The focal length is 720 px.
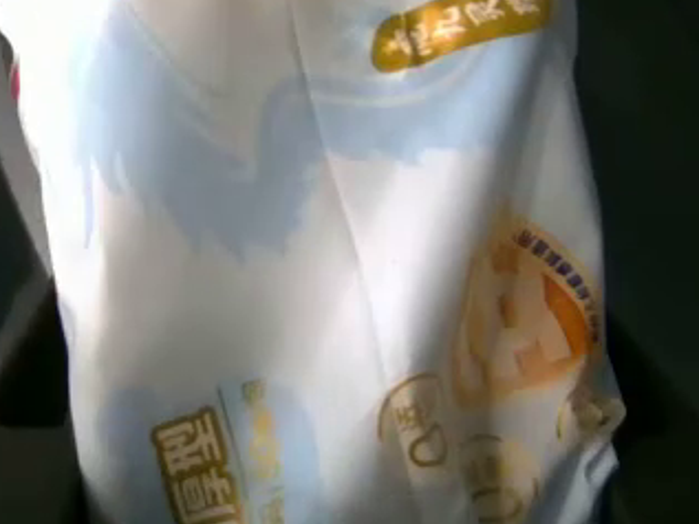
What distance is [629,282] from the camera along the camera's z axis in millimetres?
206

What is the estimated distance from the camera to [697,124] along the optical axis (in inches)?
8.30

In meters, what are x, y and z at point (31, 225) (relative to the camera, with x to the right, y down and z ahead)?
(-0.075, -0.009, 0.162)

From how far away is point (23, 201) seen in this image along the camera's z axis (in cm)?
16.2

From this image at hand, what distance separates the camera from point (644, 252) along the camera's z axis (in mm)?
207

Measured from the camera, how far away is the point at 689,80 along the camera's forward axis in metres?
0.21

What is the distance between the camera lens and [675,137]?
0.687 ft

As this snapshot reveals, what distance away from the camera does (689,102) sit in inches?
8.29

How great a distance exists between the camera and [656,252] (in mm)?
207

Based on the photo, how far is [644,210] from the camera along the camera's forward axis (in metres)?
0.21
